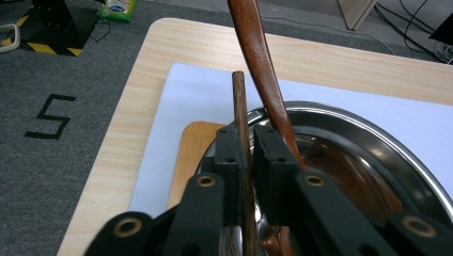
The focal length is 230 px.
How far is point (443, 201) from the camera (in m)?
0.097
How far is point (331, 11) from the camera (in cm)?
160.1
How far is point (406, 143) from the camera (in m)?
0.200
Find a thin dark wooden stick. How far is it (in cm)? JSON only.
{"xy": [244, 11], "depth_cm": 10.6}
